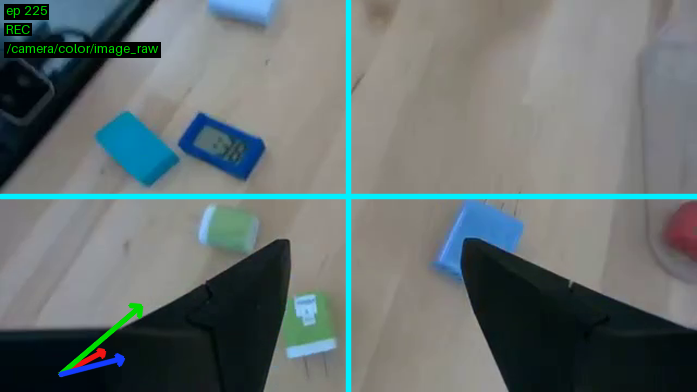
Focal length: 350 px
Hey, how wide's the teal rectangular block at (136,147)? approx. 3.7 cm
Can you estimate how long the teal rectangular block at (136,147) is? approx. 6.4 cm
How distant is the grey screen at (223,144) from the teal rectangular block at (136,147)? approx. 7.1 cm
